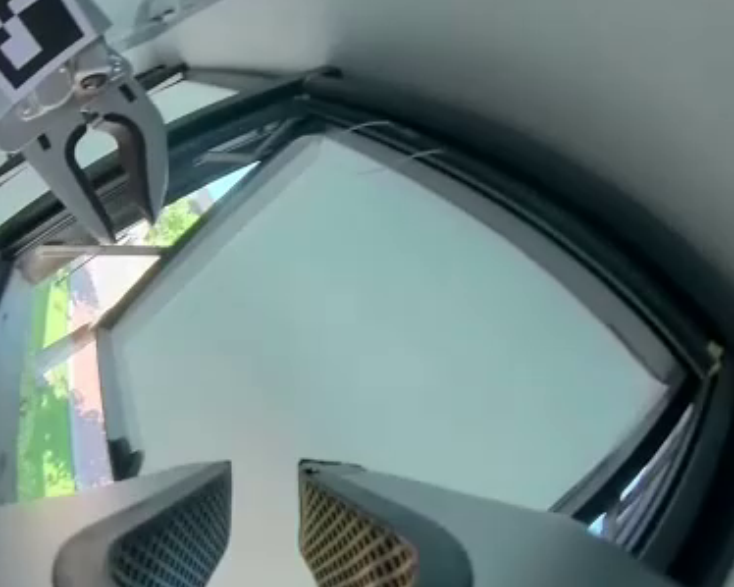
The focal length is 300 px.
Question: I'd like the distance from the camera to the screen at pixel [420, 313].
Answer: The screen at pixel [420, 313] sits about 17.0 inches away.

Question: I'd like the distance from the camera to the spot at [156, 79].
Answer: The spot at [156, 79] sits about 54.1 inches away.

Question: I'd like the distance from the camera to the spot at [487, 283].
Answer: The spot at [487, 283] sits about 17.0 inches away.

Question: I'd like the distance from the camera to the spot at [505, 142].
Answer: The spot at [505, 142] sits about 15.3 inches away.

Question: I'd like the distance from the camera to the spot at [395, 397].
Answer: The spot at [395, 397] sits about 15.0 inches away.

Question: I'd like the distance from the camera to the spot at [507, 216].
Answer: The spot at [507, 216] sits about 15.7 inches away.

